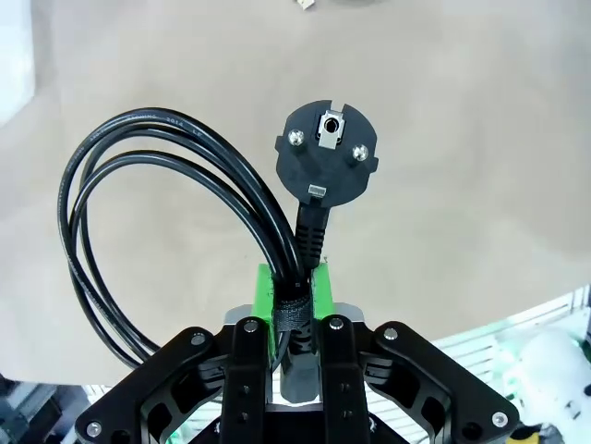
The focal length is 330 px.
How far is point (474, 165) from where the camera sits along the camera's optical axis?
0.926 ft

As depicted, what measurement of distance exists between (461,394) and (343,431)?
3.7 centimetres

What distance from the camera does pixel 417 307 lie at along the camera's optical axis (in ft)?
1.06

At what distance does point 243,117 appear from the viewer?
284 mm

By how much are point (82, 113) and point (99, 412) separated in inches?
12.71

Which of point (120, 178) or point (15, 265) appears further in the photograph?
point (15, 265)

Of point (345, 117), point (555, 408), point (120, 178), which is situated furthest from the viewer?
point (555, 408)

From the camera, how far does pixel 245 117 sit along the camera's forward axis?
28.4 cm

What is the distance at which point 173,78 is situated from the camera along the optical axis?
276 millimetres

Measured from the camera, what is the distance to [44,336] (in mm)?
370

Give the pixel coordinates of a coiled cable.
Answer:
[138,131]

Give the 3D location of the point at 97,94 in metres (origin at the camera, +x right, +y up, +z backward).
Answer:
(-0.202, 0.135, -0.282)

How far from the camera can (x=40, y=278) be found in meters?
0.34

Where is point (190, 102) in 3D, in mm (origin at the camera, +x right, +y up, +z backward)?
(-95, 114, -282)

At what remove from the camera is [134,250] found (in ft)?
1.06

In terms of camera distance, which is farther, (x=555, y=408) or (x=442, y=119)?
(x=555, y=408)

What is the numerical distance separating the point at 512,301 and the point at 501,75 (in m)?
0.24

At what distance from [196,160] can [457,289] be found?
28.8 centimetres
